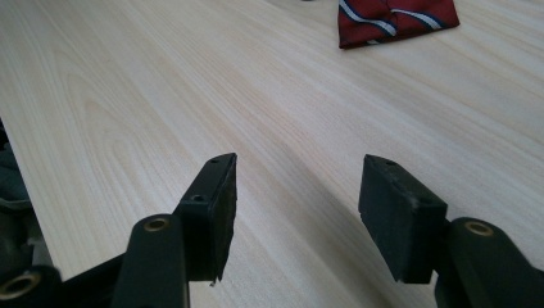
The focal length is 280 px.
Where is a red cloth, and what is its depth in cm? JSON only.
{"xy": [376, 22], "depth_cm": 15.8}
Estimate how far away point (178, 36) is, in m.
0.208
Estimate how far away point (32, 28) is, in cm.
26.9
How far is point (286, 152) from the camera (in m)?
0.152
